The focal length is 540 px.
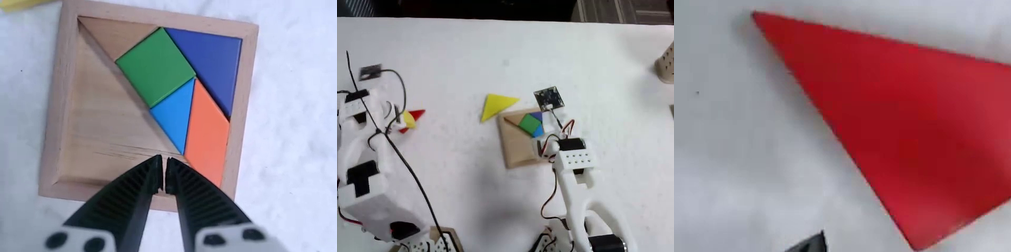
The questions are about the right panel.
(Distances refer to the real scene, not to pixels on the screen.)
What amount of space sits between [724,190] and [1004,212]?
2.81 inches

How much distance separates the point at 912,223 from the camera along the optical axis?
128mm

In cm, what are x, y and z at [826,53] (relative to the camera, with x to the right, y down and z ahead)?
(-0.3, -1.6, 12.3)

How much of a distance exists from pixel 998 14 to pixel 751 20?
56 mm

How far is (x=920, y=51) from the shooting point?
4.82 inches

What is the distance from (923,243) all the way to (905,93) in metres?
0.037

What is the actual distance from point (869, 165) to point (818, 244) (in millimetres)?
23

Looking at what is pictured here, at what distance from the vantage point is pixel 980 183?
0.416 ft

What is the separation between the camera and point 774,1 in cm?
12.6

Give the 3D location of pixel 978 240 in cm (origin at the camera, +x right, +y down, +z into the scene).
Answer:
(3.5, 3.0, 13.7)

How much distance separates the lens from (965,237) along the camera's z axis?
137mm

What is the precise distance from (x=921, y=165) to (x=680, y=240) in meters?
0.066

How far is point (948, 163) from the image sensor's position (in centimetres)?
12.6

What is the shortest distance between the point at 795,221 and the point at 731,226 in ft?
0.055

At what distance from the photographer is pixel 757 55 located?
129 mm

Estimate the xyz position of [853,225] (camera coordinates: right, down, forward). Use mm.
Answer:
(3, 26, 137)

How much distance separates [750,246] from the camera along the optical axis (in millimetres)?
140

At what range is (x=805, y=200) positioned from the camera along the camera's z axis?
0.448 feet
